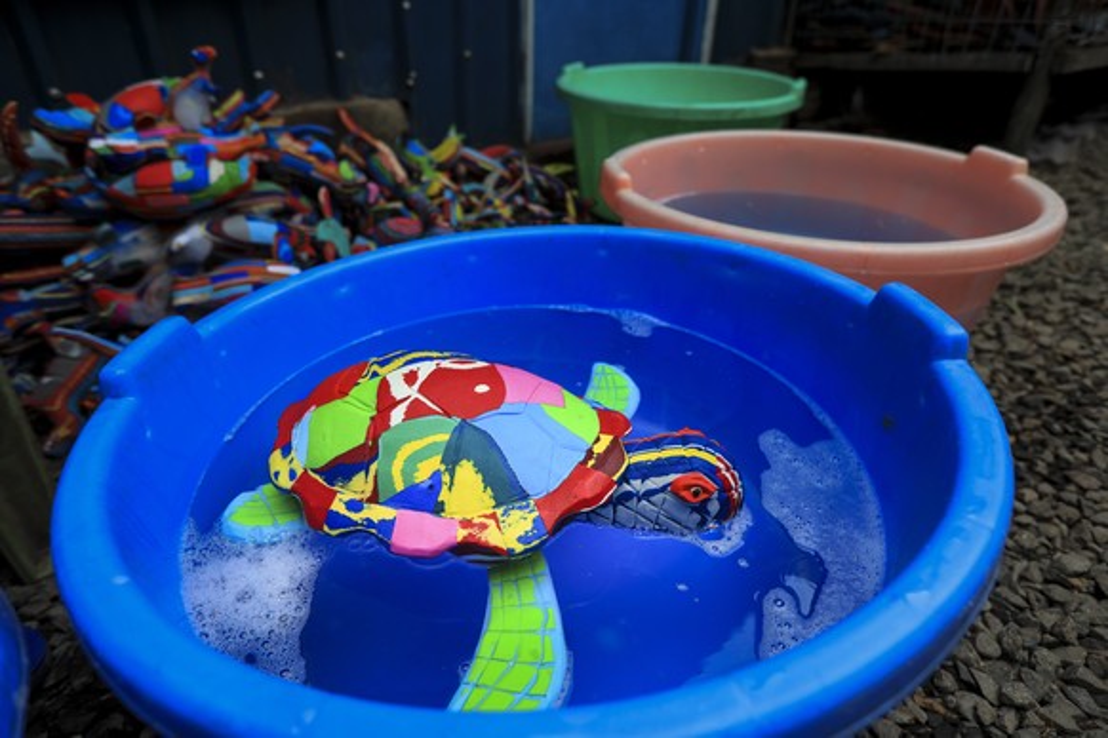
I'd like to know the width of the colorful turtle figure located at (484, 489). Answer in millimeters. Answer: 252 millimetres
Could you estimate how far the pink plastic tub located at (848, 204) is from the camera? Answer in millimeters. Answer: 1158 millimetres
Please tell me how long the pink plastic tub located at (848, 204) is. Answer in millimeters. Answer: 595 millimetres
